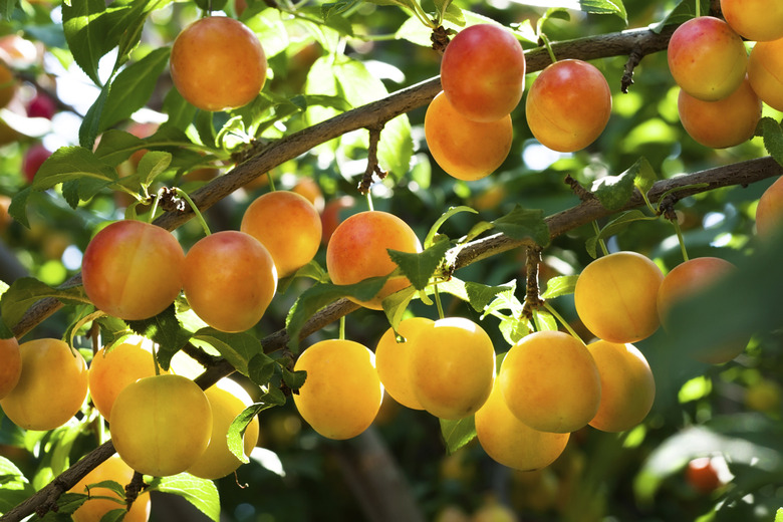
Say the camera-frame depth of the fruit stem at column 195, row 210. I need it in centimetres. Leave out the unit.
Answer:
38.6
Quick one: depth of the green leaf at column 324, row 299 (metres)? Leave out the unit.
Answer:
0.348
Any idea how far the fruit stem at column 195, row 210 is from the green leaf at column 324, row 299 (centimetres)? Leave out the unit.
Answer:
6.6
